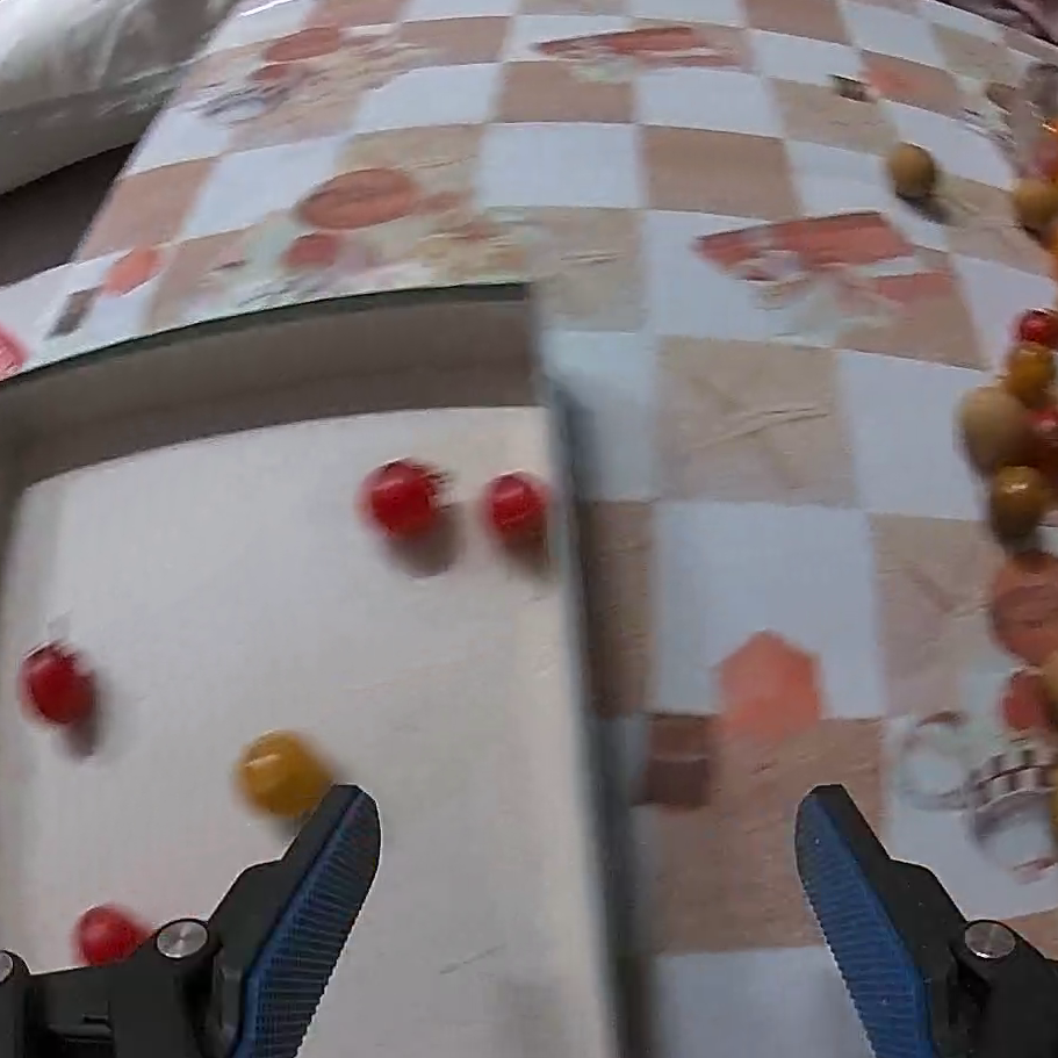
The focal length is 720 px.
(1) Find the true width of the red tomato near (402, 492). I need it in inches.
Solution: Around 0.8 inches.
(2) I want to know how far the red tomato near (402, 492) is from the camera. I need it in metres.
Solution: Around 0.186 metres.
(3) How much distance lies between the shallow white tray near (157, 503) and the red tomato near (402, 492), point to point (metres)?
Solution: Around 0.092 metres.
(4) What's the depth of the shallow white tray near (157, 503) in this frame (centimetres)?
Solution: Around 20.3 centimetres.
